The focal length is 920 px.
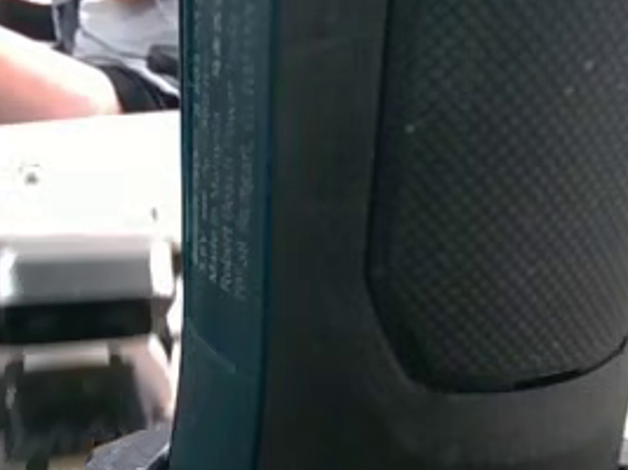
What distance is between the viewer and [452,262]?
0.198ft

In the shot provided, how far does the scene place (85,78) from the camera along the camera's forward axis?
123.8cm

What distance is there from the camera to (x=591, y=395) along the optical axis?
6.7 centimetres

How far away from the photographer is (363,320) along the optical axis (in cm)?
6.1

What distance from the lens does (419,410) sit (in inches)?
2.45

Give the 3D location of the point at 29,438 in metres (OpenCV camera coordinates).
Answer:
(-0.070, 0.050, 0.223)

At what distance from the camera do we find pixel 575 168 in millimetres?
61

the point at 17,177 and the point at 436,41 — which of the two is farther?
the point at 17,177

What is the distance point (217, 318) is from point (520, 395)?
22mm

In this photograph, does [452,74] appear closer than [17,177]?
Yes

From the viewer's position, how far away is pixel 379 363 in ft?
0.203

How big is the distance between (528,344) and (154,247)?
0.175 m

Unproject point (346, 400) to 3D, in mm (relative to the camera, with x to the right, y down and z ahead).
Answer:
(2, 11, 63)

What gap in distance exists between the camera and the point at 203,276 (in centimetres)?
6.8

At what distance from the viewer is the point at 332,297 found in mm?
62

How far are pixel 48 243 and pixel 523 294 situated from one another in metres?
0.176

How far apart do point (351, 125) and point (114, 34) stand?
136.9cm

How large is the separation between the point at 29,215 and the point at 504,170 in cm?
19.1

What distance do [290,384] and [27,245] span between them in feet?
0.555

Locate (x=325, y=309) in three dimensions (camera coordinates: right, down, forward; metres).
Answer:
(0.001, 0.005, 0.062)

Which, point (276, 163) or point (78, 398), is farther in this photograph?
point (78, 398)
